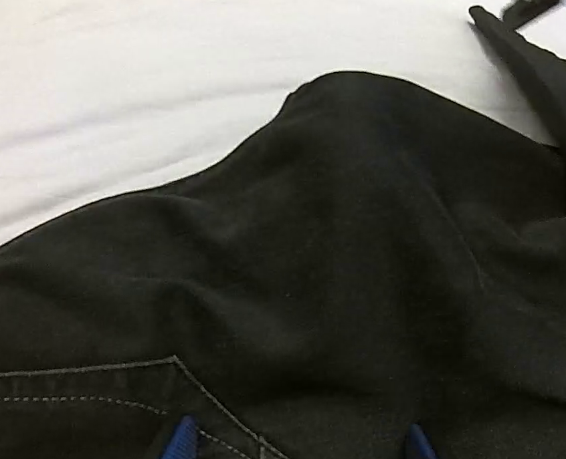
Could you estimate how far point column 44, row 389 is from the camera? No need to be exact. Answer in a sentence.
=> I'd estimate 9 centimeters.
Could you estimate how far the white bed sheet at column 102, row 58 is from the camera? No need to be exact. Answer in a sentence.
=> I'd estimate 20 centimeters.
Could you estimate how far the stitched back pocket at column 89, row 412 is from the camera? No need to be exact. Answer in a sentence.
=> I'd estimate 9 centimeters.
Could you estimate how far point column 210, row 70 is from the camera? No need to be exact. Answer in a sentence.
=> I'd estimate 19 centimeters.
Could you estimate how far point column 263, row 47 is from the camera? No need to be exact. Answer in a sentence.
=> I'd estimate 21 centimeters.
Could you estimate how far point column 239, row 5 is from the camera? No need to be exact. Answer in a sentence.
=> I'd estimate 25 centimeters.
